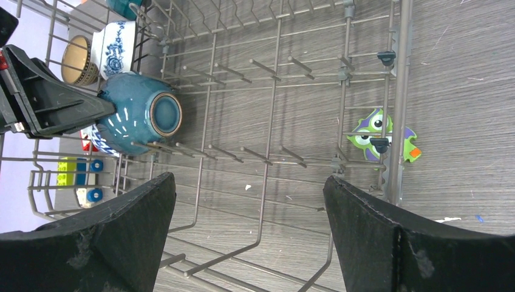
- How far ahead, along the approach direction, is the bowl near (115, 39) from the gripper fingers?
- I'd say 30.4 centimetres.
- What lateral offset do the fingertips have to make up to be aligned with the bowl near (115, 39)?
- From here, 21.0 centimetres left.
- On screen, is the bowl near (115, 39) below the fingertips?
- No.
